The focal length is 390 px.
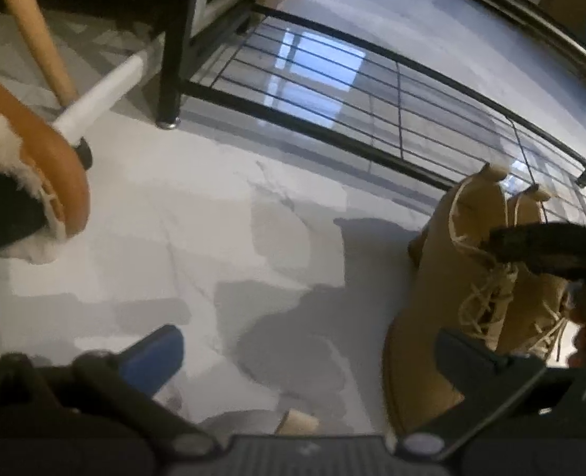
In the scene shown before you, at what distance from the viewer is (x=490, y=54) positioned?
1.07m

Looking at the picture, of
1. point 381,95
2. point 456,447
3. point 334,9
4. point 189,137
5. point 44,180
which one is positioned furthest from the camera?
point 334,9

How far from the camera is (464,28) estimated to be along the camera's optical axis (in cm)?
119.7

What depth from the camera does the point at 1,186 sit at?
219mm

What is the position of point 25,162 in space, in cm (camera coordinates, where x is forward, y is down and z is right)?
(22.0, -5.1, -18.5)

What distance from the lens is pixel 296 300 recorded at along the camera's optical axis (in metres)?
0.33

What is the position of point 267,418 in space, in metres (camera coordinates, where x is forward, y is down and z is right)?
(0.246, 0.123, -0.018)

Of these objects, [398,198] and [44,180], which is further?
[398,198]

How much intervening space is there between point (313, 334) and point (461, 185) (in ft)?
0.61

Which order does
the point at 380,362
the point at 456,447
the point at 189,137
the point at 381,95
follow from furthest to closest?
1. the point at 381,95
2. the point at 189,137
3. the point at 380,362
4. the point at 456,447

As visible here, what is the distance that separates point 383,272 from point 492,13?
2.23 m

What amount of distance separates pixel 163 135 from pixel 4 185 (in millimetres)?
204

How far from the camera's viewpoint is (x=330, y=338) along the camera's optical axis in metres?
0.31

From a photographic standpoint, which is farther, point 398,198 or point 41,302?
point 398,198

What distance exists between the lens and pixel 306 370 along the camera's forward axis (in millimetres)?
292

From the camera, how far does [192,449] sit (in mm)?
61

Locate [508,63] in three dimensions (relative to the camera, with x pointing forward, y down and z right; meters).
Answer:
(1.099, -0.603, 0.740)

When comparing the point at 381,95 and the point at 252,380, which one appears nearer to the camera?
the point at 252,380

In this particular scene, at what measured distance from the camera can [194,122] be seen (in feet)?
1.39

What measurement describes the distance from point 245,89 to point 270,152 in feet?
0.41

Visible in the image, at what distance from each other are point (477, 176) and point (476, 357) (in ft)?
0.87

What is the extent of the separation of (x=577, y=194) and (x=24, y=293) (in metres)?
0.91

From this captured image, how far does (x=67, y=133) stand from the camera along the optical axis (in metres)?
0.27
